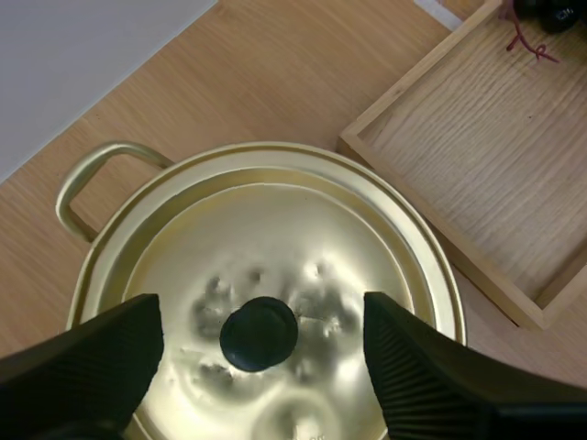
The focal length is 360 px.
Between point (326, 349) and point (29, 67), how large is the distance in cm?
29.9

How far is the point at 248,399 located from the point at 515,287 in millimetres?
156

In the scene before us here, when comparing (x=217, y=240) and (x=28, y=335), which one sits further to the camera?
(x=28, y=335)

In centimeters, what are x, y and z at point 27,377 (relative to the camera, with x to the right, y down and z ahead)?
(-4.7, 2.7, 6.1)

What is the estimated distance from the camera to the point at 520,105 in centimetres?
23.5

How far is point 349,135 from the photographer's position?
0.722 ft

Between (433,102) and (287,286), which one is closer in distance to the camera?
(287,286)

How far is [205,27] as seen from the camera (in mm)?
267

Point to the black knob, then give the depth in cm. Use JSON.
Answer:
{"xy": [258, 332], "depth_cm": 13.0}

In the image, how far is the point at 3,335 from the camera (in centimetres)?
23.0

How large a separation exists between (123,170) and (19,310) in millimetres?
113

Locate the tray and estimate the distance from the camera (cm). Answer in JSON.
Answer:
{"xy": [477, 174], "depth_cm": 22.8}

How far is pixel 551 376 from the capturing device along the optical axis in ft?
0.693

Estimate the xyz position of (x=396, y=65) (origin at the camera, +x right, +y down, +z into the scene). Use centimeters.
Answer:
(6.9, -11.0, 25.4)

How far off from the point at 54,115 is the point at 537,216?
33.9 centimetres

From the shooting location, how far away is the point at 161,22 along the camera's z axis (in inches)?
10.59

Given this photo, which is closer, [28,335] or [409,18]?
[28,335]

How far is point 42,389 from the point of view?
6.4cm

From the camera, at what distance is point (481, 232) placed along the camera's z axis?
0.221 m
